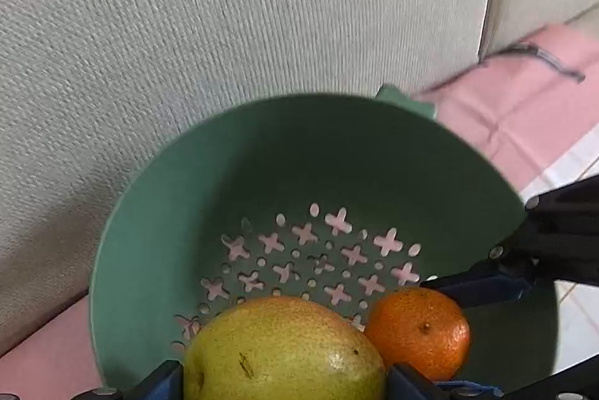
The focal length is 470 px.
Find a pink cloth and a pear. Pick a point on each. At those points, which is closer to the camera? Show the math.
Pink cloth: at (512, 107), depth ≈ 31.7 cm
Pear: at (282, 382), depth ≈ 11.9 cm
Compare the depths: 11.9 < 31.7
Closer: pear
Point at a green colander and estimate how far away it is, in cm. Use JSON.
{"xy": [335, 201], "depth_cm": 26.0}
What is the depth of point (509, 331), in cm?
19.1
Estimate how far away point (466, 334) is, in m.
0.172
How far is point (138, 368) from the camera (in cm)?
19.6
